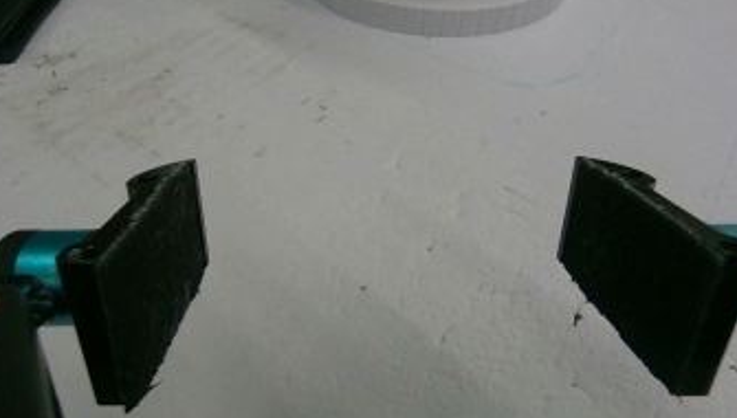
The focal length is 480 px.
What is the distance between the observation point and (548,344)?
0.457 ft

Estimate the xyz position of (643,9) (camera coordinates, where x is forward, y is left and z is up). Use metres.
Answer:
(0.285, -0.159, 0.116)

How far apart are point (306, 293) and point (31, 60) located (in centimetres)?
20.1

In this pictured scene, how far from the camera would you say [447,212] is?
173 mm

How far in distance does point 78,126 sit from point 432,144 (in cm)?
15.1

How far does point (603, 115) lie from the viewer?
0.706 feet

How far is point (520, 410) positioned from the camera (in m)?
0.126

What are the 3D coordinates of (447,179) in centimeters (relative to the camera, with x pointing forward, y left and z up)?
(18.4, -3.0, 1.1)

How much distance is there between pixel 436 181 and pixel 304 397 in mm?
93

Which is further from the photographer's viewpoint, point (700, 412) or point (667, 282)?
point (700, 412)

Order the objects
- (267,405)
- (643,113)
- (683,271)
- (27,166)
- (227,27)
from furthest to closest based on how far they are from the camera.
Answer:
(227,27) → (643,113) → (27,166) → (267,405) → (683,271)

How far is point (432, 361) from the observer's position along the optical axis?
0.134 metres

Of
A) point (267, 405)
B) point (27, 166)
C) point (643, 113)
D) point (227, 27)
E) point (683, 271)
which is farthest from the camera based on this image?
point (227, 27)

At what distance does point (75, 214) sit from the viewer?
16.6 centimetres

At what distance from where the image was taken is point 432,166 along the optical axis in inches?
7.41

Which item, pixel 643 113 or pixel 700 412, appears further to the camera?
pixel 643 113

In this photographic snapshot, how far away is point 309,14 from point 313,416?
0.221 m

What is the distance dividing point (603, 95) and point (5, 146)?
10.34 inches

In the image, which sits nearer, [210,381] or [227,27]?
[210,381]

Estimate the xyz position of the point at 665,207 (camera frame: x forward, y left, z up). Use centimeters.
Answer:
(8.5, -5.1, 0.0)

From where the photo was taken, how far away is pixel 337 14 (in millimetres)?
270

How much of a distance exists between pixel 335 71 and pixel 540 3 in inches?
4.88

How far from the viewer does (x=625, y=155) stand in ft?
0.648
